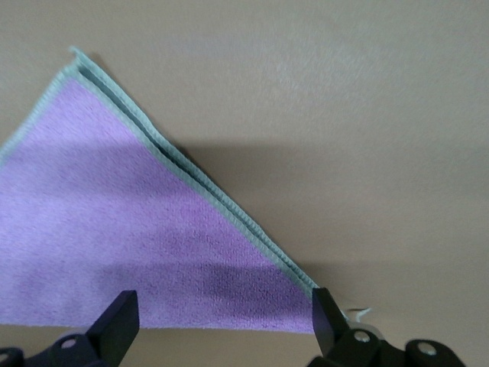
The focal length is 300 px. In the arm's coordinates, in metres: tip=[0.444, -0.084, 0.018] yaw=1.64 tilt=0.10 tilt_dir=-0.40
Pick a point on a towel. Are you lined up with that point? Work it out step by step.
Towel: pixel (108, 210)
Where the gripper would land: (230, 271)
Offset right in the image: about -0.075 m
Offset up in the image: about 0.040 m
Image right, in the arm's axes = (cos(yaw), sin(yaw)) = (cos(1.64), sin(1.64)) = (-0.069, 0.998)
Image up, in the arm's axes = (-sin(yaw), cos(yaw)) = (-0.998, -0.069)
Move = offset right * image right + offset up * image up = -0.075 * (-0.069, 0.998) + 0.040 * (-0.998, -0.069) = (-0.035, -0.078) m
Target = tip + move = (0.444, -0.084) + (-0.035, -0.078) = (0.409, -0.162) m
Length of the move = sqrt((-0.035)^2 + (-0.078)^2) = 0.085 m
Lined up (within 0.02 m)? 0.085 >= 0.02, so no
